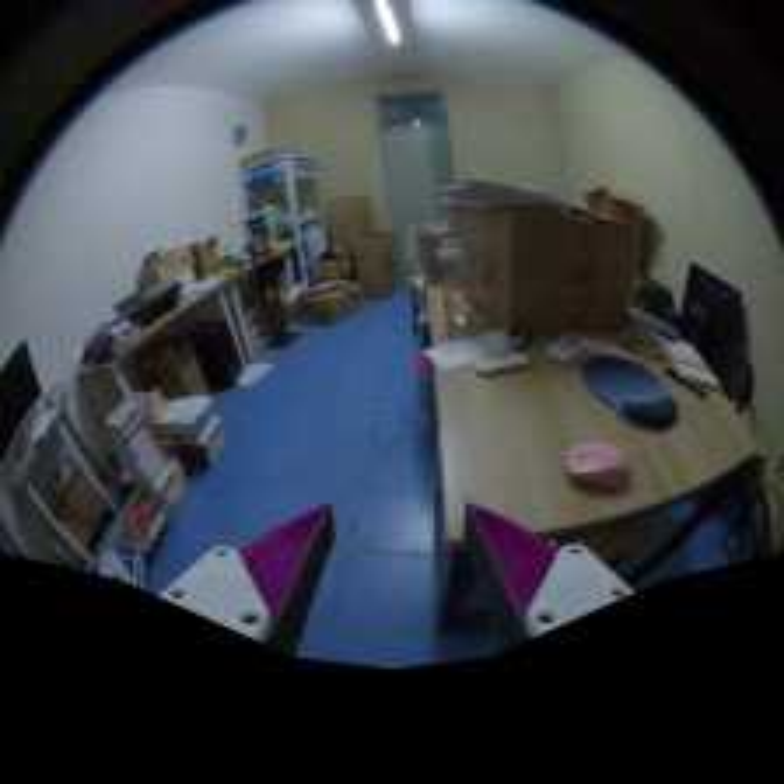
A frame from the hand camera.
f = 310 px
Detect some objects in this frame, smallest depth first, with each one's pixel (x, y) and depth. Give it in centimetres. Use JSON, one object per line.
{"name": "pink computer mouse", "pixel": [600, 463], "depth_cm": 33.5}
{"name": "wooden desk", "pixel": [502, 439], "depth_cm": 43.7}
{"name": "dark blue mouse pad", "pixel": [631, 390], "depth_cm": 47.7}
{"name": "cardboard box", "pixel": [533, 271], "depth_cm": 60.9}
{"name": "clear plastic bottle", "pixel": [453, 253], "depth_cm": 68.6}
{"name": "white paper sheet", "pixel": [495, 341], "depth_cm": 69.0}
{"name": "cardboard box", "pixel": [169, 365], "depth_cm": 159.1}
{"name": "cardboard box", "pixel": [204, 253], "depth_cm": 190.2}
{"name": "white paper sheet", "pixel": [253, 372], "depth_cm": 223.6}
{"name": "white shelving unit", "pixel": [288, 183], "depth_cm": 253.0}
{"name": "cardboard box", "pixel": [330, 302], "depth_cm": 266.9}
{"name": "cardboard box", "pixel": [351, 222], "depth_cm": 290.9}
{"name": "cardboard box", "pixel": [379, 253], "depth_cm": 298.8}
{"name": "cardboard box", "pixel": [327, 271], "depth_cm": 306.4}

